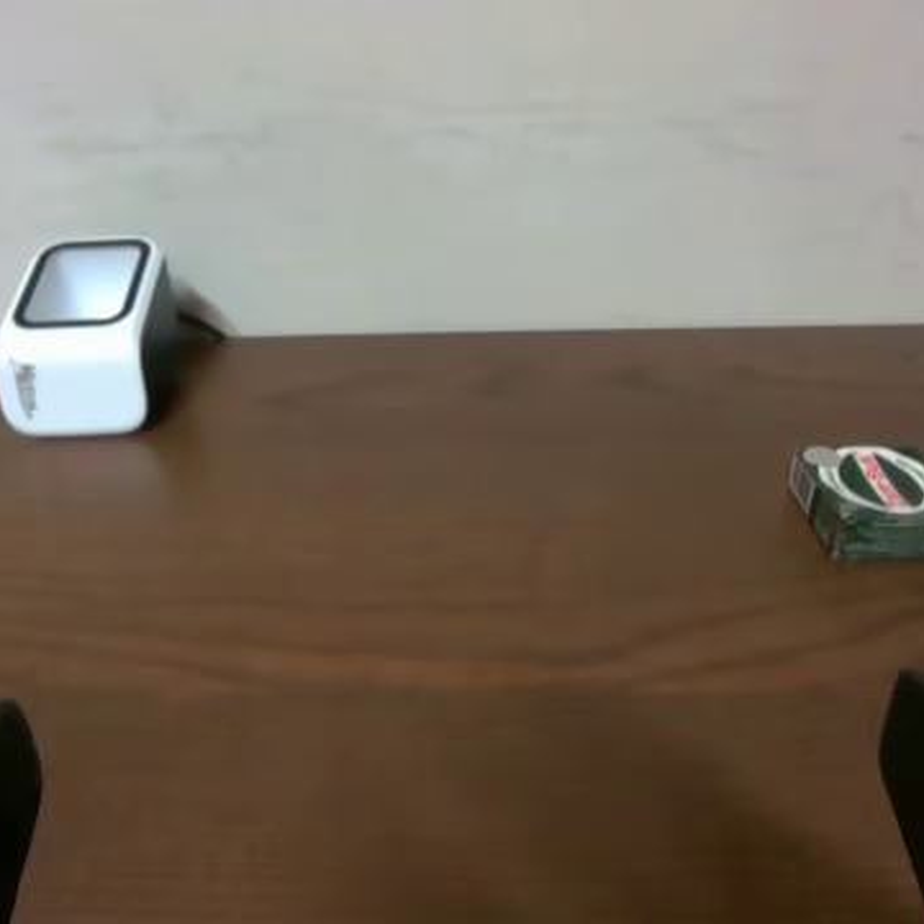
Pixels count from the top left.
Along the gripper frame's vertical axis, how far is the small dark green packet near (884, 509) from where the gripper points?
10.2 centimeters down
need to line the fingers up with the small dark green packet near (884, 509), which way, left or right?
Right
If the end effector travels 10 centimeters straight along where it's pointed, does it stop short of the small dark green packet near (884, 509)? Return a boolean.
True
